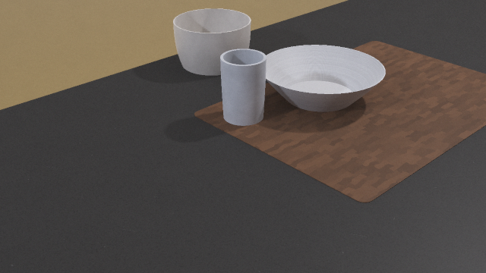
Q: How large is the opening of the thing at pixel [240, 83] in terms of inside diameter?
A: 0.061 metres
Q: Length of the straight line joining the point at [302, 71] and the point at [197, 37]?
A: 0.195 metres
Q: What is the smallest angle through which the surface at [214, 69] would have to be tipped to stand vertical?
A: 16 deg
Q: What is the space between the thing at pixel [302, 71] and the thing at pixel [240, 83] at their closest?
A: 0.010 metres
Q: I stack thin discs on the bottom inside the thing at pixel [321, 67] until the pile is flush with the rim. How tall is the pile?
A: 0.051 metres
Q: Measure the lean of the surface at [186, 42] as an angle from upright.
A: 3 deg
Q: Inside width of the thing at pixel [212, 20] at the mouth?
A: 0.139 metres
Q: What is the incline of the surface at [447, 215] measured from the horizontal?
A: 0 deg
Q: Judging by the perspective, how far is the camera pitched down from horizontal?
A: 29 deg
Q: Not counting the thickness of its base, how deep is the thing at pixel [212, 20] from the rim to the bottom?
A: 0.080 metres
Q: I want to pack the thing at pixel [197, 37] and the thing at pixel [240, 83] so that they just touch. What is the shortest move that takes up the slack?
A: 0.126 metres
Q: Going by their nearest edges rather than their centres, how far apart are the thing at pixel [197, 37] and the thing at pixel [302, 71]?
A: 0.066 metres
